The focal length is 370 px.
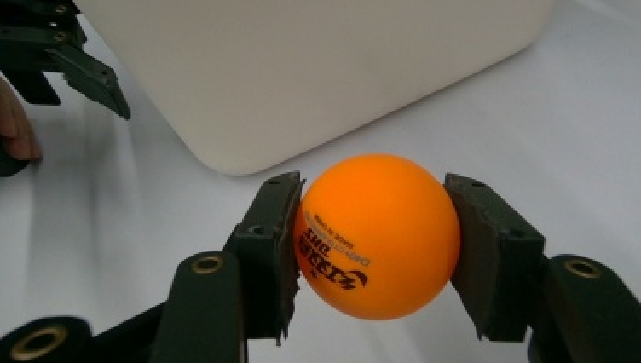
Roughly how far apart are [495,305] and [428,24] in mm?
153

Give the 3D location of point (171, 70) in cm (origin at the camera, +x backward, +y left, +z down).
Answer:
(-15.3, 6.1, -4.6)

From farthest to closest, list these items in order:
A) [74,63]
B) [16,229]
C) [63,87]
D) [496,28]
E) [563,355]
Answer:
[63,87]
[16,229]
[496,28]
[74,63]
[563,355]

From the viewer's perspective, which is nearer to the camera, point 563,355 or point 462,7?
point 563,355

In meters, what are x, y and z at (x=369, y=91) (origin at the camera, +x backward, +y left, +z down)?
(-0.201, -0.027, -0.050)

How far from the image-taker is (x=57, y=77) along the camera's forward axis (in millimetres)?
314

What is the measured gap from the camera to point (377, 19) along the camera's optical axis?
166 millimetres

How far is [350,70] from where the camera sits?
0.604ft

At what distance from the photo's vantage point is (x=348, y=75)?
0.612 ft

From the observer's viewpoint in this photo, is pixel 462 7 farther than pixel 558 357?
Yes

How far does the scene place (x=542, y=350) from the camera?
6.5 centimetres

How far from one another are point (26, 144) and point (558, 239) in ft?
1.03

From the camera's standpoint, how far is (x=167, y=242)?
0.21m

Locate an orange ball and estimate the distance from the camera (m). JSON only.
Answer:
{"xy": [372, 232], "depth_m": 0.062}

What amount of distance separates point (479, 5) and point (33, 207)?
0.29 m

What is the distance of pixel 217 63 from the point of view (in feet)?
0.51

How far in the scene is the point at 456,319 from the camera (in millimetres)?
162

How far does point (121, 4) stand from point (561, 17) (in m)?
0.29
